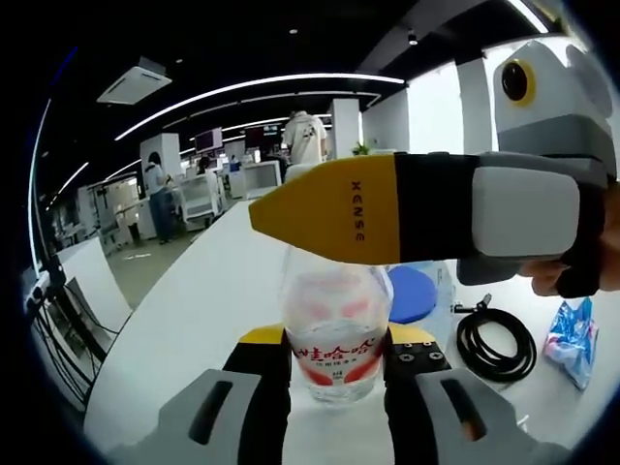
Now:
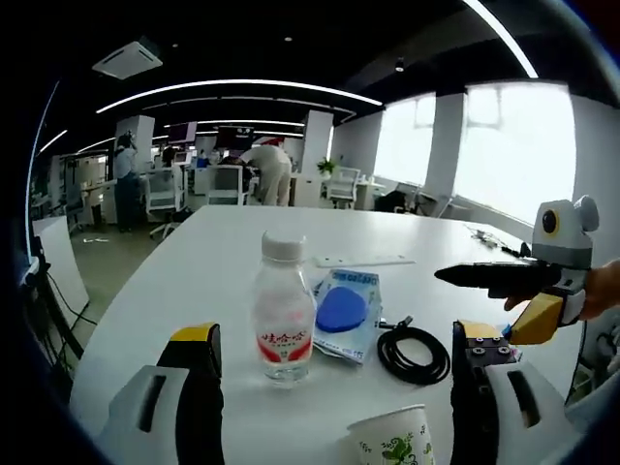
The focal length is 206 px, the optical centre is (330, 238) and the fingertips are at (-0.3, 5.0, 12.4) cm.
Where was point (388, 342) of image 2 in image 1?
[468, 329]
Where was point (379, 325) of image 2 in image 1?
[455, 309]
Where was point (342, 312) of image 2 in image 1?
[409, 297]
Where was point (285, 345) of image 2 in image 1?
[339, 363]
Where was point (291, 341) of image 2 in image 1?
[349, 357]
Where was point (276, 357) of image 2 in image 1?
[325, 380]
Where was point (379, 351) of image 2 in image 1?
[458, 341]
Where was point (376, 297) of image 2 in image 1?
[445, 275]
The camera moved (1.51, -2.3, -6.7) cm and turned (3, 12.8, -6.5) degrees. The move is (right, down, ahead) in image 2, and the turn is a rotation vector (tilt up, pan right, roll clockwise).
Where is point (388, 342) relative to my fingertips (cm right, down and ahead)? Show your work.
In image 1: (468, 329)
Lens distortion: too large to triangulate
Depth ≈ 25.9 cm
Right of the camera ≈ 8.3 cm
Down from the camera ≈ 14.8 cm
Offset = (right, down, depth) - fingertips = (8.3, 14.8, 25.9) - (-0.3, 5.0, 12.4) = (8.6, 9.8, 13.5) cm
Would the fingertips close on that exact spot? no
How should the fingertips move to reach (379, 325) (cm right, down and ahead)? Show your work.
In image 1: (455, 309)
Lens distortion: too large to triangulate
Depth ≈ 29.0 cm
Right of the camera ≈ 7.5 cm
Down from the camera ≈ 13.2 cm
Offset = (right, down, depth) - fingertips = (7.5, 13.2, 29.0) - (-0.3, 5.0, 12.4) = (7.8, 8.2, 16.6) cm
Would the fingertips close on that exact spot? no
